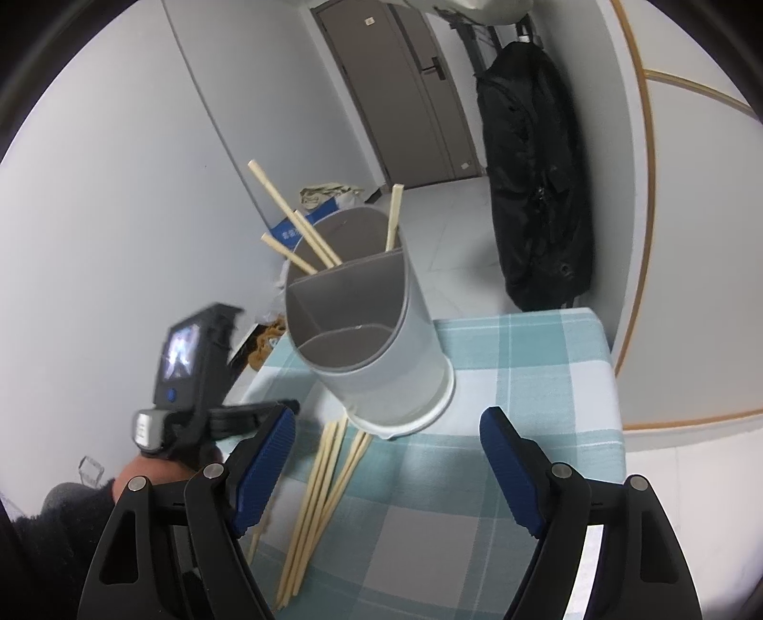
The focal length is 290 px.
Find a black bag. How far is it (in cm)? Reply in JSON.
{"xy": [533, 149], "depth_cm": 27.5}
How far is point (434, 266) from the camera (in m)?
1.257
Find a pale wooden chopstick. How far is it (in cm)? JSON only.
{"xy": [396, 199], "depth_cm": 18.5}
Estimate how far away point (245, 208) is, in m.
1.179
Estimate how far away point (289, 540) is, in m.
0.200
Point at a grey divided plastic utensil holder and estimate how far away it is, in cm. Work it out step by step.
Position in the image: (361, 328)
Opposite edges: (298, 352), (424, 302)
Span in pixels = sqrt((424 - 298)^2 + (352 - 302)^2) = 136 px
Real span ≈ 10.3 cm
Depth = focal length * real span / span in pixels = 290 * 10.3 / 136 = 22.0 cm
